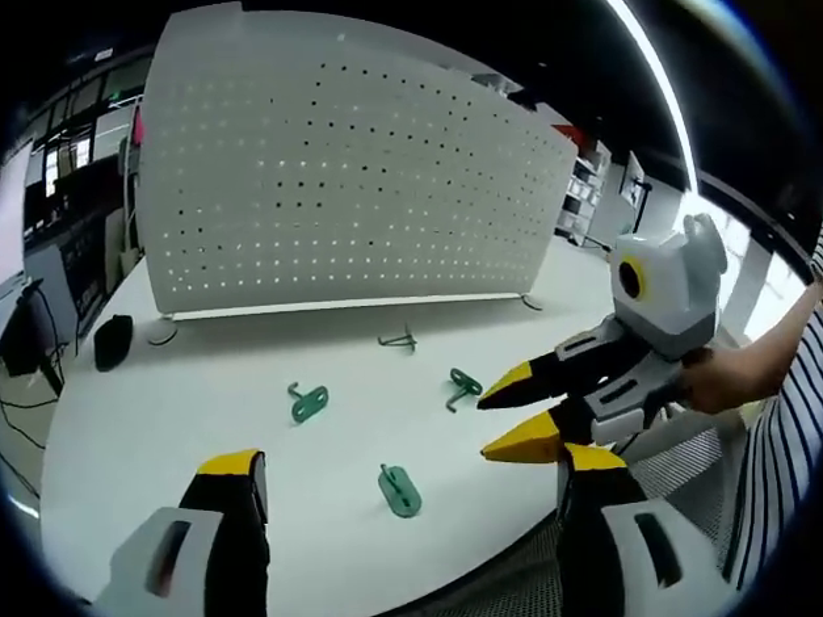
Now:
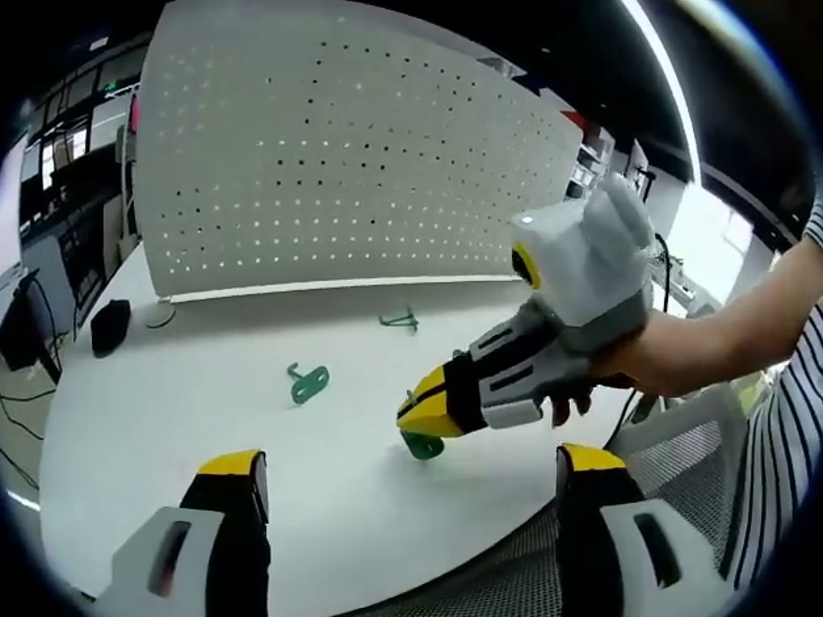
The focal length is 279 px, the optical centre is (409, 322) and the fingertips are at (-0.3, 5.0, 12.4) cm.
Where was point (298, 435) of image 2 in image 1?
[298, 453]
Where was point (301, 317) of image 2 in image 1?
[301, 337]
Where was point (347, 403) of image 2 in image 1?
[346, 423]
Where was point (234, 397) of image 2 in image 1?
[235, 414]
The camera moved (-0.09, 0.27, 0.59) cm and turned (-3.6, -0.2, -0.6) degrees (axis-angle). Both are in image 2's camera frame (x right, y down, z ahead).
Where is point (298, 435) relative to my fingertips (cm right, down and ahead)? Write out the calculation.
Same point in image 1: (298, 453)
Lens distortion: too large to triangulate
Depth ≈ 20.9 cm
Right of the camera ≈ -9.4 cm
Down from the camera ≈ 9.5 cm
From the fingertips = (right, down, depth) - fingertips = (-9.4, 9.5, 20.9) - (-0.3, 5.0, 12.4) = (-9.1, 4.5, 8.5) cm
If I closed now, would that point be between the fingertips? no
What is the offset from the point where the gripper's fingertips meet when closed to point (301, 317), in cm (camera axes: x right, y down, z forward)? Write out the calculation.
Same point in image 1: (301, 337)
Lens distortion: small
Corrected for the turn = (301, 337) rotated by (3.6, 0.2, 0.6) degrees = (302, 318)
Shift in x = 302 - 301 = 1 px, too small to triangulate
Depth ≈ 33.0 cm
Right of the camera ≈ -13.5 cm
Down from the camera ≈ -0.7 cm
From the fingertips = (right, down, depth) - fingertips = (-13.5, -0.7, 33.0) - (-0.3, 5.0, 12.4) = (-13.2, -5.7, 20.6) cm
If I closed now, would that point be between the fingertips? no
